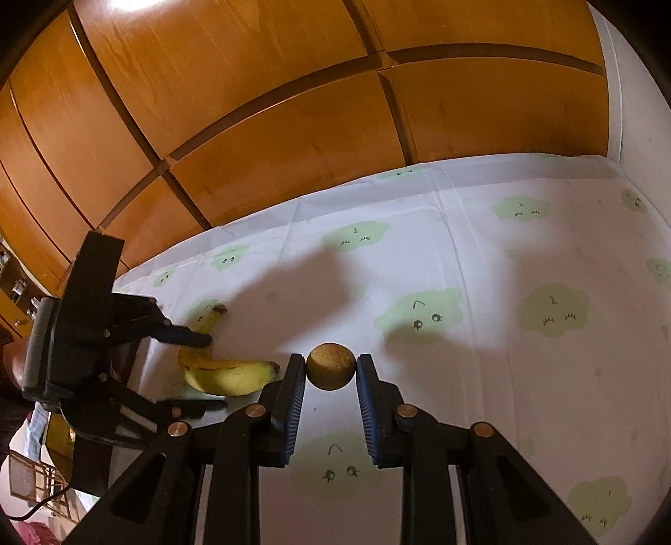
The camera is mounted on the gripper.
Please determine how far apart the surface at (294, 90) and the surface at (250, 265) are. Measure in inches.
9.3 in
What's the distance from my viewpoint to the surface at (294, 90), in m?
Close to 0.253 m.
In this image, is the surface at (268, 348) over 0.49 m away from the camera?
No
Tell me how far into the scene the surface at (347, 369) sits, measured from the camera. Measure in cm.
The surface at (347, 369) sits about 11.5 cm away.
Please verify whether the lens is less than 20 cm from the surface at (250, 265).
No
